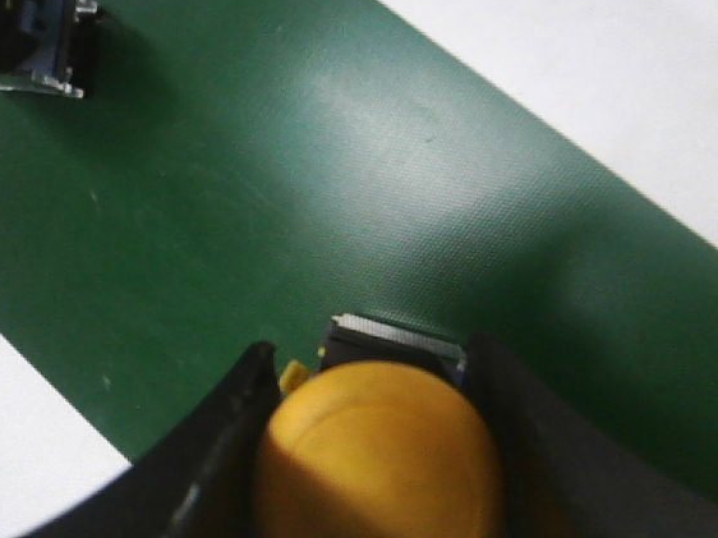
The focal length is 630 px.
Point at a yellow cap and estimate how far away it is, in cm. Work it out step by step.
Position in the image: (374, 451)
Edge pixels: (259, 449), (495, 449)
Span in pixels = 495 - 259 = 236 px
Real span ≈ 3.4 cm
Distance from the camera = focal length * real span / span in pixels = 630 * 3.4 / 236 = 9.1 cm
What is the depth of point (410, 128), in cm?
17.3
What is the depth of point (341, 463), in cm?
8.7
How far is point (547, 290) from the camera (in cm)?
16.3
